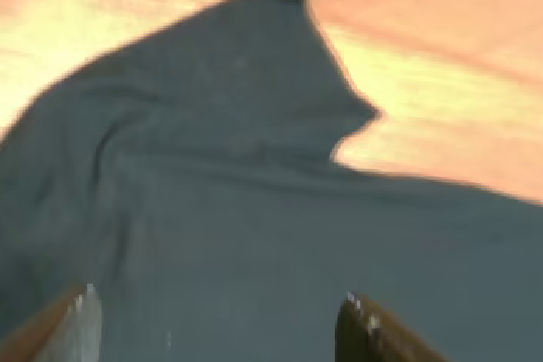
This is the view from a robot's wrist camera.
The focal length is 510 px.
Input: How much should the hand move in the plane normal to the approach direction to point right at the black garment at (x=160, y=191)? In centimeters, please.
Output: left 4.4 cm / down 12.3 cm
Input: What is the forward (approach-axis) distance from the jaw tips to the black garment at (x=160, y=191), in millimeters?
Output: about 234 mm
